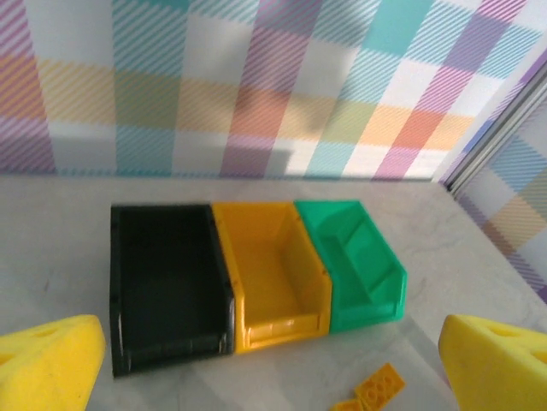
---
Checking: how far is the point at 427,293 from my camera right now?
54.6 cm.
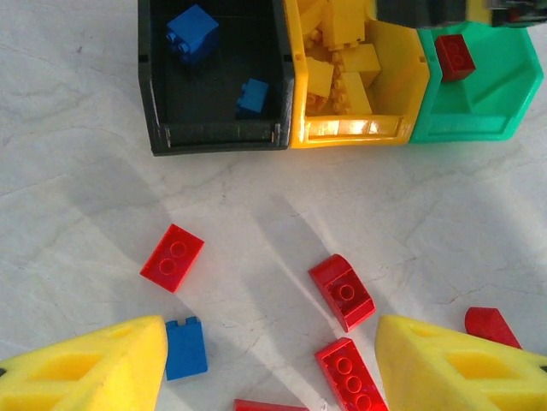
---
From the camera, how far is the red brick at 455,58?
37.7 cm.
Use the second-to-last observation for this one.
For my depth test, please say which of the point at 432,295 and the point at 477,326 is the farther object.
The point at 432,295.
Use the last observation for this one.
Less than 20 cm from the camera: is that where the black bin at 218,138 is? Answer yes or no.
No.
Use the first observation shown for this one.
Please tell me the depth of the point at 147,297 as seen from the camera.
40.6 cm.
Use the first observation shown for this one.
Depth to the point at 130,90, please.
46.9 cm.
